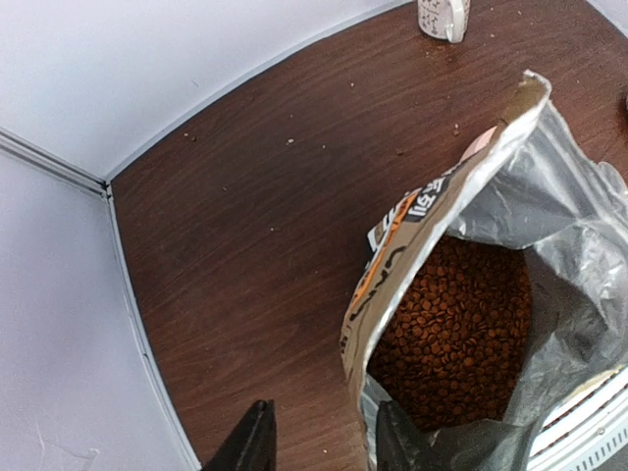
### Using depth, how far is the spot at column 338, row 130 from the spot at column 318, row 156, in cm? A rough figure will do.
5 cm

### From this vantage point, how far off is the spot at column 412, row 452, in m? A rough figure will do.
0.06 m

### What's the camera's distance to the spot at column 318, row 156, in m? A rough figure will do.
0.48 m

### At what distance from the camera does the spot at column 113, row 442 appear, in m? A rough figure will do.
0.36 m

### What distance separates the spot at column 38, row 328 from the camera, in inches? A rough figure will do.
13 in

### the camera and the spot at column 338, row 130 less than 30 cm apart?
Nope

